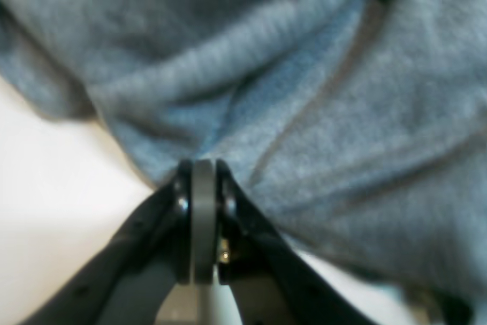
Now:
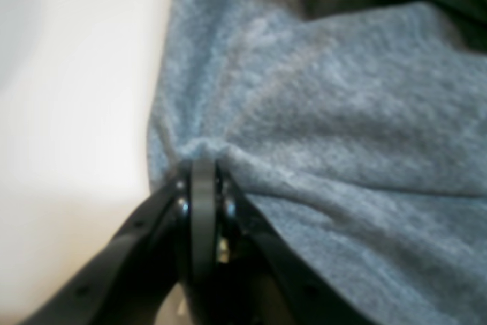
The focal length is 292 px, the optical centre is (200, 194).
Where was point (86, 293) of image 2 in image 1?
on the gripper
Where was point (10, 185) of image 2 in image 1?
out of view
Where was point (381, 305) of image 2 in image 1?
out of view
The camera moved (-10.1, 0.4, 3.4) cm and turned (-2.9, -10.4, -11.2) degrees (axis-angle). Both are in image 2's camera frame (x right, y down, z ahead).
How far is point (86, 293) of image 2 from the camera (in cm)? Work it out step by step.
In image 1: it moves with the camera, so can't triangulate
Estimated depth ≈ 6.2 cm
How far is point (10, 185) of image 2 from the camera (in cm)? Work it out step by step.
In image 1: out of view, so can't triangulate
Estimated depth ≈ 15.8 cm
